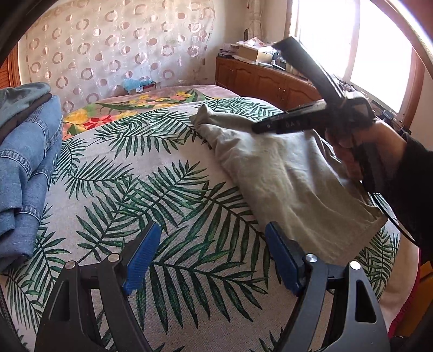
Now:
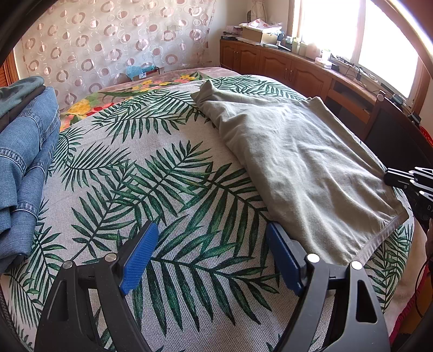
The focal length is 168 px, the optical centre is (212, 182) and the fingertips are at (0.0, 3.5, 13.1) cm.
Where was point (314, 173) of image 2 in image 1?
[297, 190]
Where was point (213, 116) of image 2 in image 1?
[209, 138]
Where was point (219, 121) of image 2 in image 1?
[215, 144]
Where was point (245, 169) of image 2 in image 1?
[238, 187]
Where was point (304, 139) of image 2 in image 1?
[291, 159]
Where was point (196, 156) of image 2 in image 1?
[194, 175]
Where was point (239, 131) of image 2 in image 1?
[233, 153]
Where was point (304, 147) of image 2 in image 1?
[290, 167]
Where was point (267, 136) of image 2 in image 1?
[258, 157]
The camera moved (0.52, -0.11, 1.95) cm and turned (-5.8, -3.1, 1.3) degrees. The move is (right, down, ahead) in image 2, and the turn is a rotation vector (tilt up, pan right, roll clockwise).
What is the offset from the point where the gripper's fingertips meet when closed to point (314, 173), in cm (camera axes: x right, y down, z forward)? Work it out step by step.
Same point in image 1: (297, 190)
Lens distortion: too large to triangulate
Depth: about 14.0 cm
Right of the camera: about 9.8 cm
Down from the camera: about -0.8 cm
From the fingertips = (right, down, depth) - fingertips = (9.8, -0.8, 14.0) - (0.0, 3.5, 13.1) = (9.8, -4.3, 0.9) cm
Between the fingers? no
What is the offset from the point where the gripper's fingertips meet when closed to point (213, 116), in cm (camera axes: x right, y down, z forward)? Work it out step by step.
Same point in image 1: (209, 138)
Lens distortion: small
With the camera's turn undone = (209, 138) rotated by (5.8, 3.1, -1.3) degrees = (217, 119)
Shift in x = 217 - 213 = 4 px, too small to triangulate
Depth: about 17.9 cm
Right of the camera: about 0.1 cm
Down from the camera: about -7.4 cm
From the fingertips = (right, down, depth) - fingertips = (0.1, -7.4, 17.9) - (0.0, 3.5, 13.1) = (0.1, -10.9, 4.8) cm
Between the fingers? no
